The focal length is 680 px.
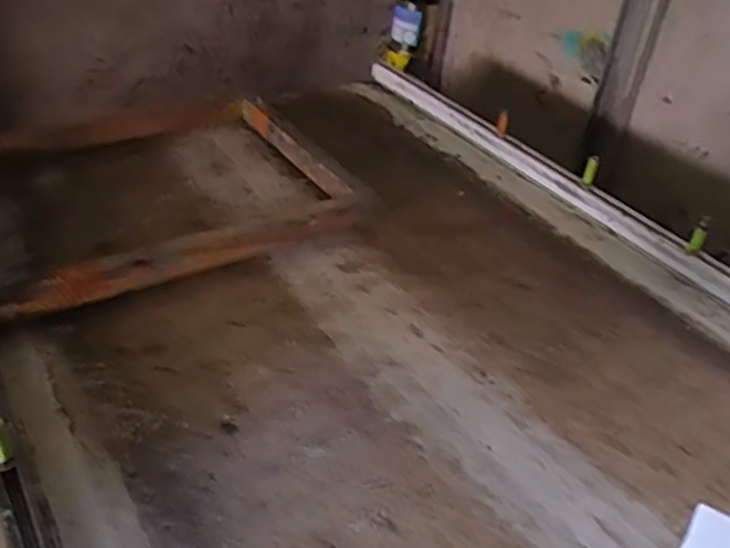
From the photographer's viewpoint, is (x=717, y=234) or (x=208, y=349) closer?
(x=208, y=349)

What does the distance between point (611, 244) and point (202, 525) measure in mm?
674

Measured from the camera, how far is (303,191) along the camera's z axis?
3.449ft

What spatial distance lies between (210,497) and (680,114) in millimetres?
1161

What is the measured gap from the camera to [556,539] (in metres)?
0.591

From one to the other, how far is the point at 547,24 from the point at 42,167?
1.127 m

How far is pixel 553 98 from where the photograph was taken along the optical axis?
62.44 inches

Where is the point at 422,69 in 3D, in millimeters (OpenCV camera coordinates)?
(151, -539, 1798)

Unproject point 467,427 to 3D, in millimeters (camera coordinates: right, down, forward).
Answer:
(102, 152, 681)

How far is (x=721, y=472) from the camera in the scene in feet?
2.175

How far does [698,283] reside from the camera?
904 millimetres

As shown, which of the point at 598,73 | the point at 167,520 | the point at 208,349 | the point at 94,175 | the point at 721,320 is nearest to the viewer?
the point at 167,520

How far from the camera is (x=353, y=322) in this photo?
0.792m

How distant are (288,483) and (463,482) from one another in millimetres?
160

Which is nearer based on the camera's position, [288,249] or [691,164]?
[288,249]

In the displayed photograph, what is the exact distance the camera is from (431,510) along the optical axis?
0.601m

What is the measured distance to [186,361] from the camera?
71.6 cm

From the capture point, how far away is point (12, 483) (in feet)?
1.807

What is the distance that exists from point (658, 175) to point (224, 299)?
101.0 centimetres

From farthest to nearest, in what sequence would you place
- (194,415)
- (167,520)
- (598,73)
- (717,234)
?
(598,73)
(717,234)
(194,415)
(167,520)

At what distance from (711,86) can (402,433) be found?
3.243 feet

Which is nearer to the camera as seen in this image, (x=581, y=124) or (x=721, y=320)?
(x=721, y=320)

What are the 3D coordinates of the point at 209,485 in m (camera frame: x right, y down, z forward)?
(-0.139, 0.189, 0.605)
